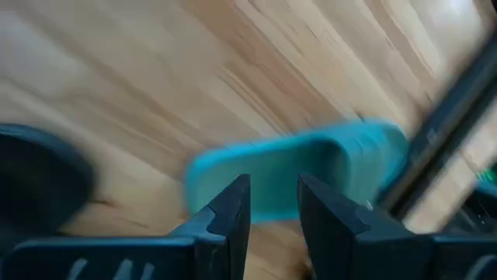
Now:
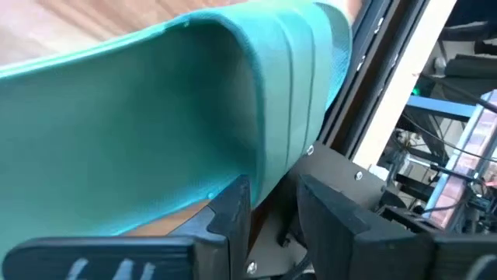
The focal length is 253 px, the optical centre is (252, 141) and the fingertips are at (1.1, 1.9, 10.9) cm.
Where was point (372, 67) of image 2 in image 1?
[428, 164]
